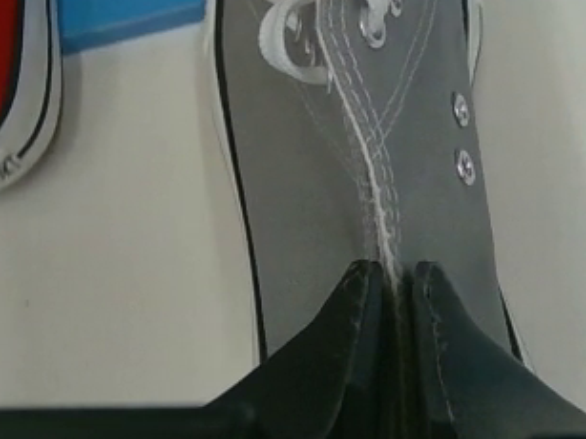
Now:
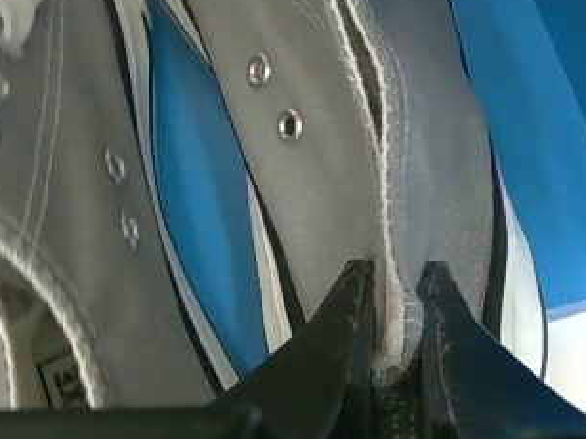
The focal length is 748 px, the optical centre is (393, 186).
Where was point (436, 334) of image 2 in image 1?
on the gripper
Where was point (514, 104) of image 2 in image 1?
out of view
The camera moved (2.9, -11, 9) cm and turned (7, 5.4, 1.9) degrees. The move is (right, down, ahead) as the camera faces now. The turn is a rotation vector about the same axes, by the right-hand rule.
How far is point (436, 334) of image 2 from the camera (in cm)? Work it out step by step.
Match in image 1: it moves with the camera, so can't triangulate
Depth ≈ 10.5 cm
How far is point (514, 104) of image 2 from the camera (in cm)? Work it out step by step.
Match in image 1: out of view, so can't triangulate
Depth ≈ 22.8 cm
